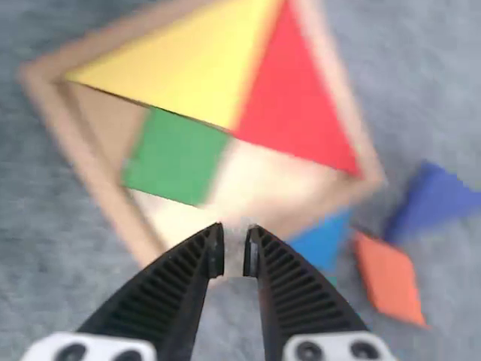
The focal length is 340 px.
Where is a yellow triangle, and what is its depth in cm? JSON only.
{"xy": [187, 67], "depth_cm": 14.2}
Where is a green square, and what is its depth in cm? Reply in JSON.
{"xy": [173, 154], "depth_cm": 14.7}
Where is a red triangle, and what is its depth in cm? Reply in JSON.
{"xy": [296, 113], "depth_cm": 15.5}
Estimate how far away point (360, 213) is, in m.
0.179
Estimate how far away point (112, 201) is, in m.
0.146
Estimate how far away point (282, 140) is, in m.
0.155
